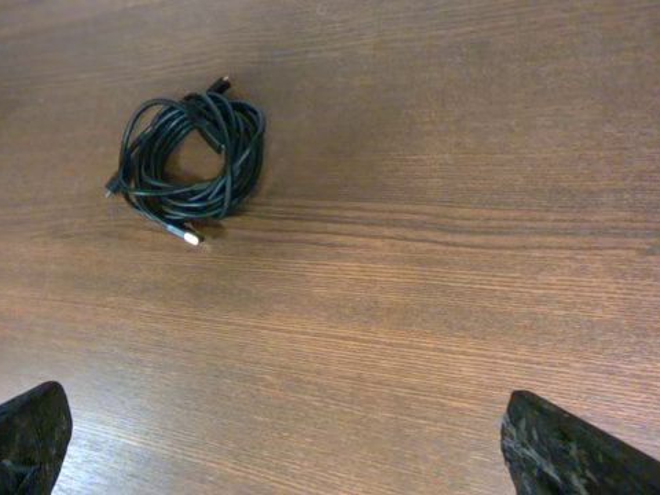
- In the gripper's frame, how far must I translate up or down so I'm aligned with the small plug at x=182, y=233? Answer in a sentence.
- The up/down offset of the small plug at x=182, y=233 from the tool axis, in the tool frame, is 7.6 cm down.
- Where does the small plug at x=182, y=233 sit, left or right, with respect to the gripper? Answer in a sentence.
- In the photo, the small plug at x=182, y=233 is found to the left of the gripper.
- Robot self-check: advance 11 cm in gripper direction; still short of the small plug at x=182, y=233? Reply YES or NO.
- YES.
